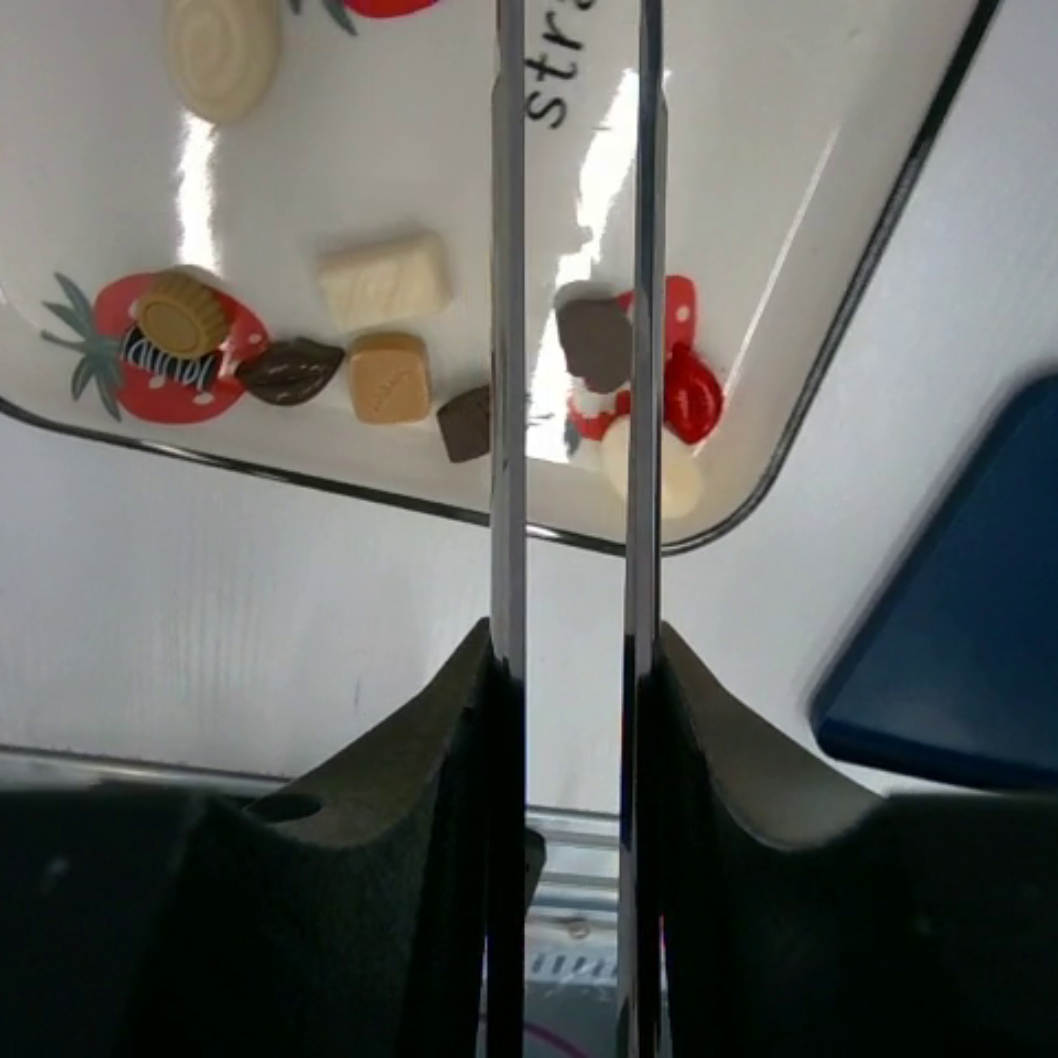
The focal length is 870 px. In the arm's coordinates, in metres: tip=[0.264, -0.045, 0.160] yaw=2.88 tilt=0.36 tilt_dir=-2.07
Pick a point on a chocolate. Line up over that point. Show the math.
Chocolate: pixel (594, 325)
Going straight down, the gripper lands at: (535, 364)
Offset right in the image ≈ 0.017 m
Offset up in the image ≈ 0.017 m
Image right, in the arm's axes = (cos(yaw), sin(yaw)) = (cos(2.88), sin(2.88)) = (-0.966, 0.259)
Image up, in the arm's axes = (-sin(yaw), cos(yaw)) = (-0.259, -0.966)
Move = offset right · image right + offset up · image up = 0.017 · (-0.966, 0.259) + 0.017 · (-0.259, -0.966) = (-0.021, -0.012) m
Target = tip + move = (0.264, -0.045) + (-0.021, -0.012) = (0.243, -0.057) m
Distance to move = √((-0.021)² + (-0.012)²) = 0.024 m
Lined up already (within 0.02 m)? 0.024 ≥ 0.02, so no
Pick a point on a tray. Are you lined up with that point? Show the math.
Tray: pixel (58, 175)
Going straight down, the gripper lands at: (535, 364)
Offset right in the image ≈ -0.128 m
Offset up in the image ≈ 0.058 m
Image right, in the arm's axes = (cos(yaw), sin(yaw)) = (cos(2.88), sin(2.88)) = (-0.966, 0.259)
Image up, in the arm's axes = (-sin(yaw), cos(yaw)) = (-0.259, -0.966)
Move = offset right · image right + offset up · image up = -0.128 · (-0.966, 0.259) + 0.058 · (-0.259, -0.966) = (0.109, -0.089) m
Target = tip + move = (0.264, -0.045) + (0.109, -0.089) = (0.373, -0.134) m
Distance to move = √(0.109² + (-0.089)²) = 0.141 m
Lined up (within 0.02 m)? 0.141 ≥ 0.02, so no
